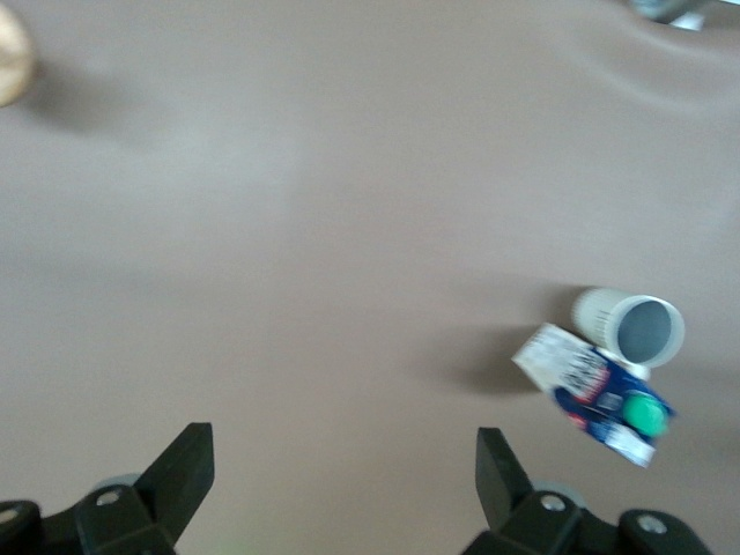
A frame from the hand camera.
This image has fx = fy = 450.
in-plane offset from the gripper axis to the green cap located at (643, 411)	Right 10.3 in, then down 3.1 in
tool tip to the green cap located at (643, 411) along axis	9.6 in
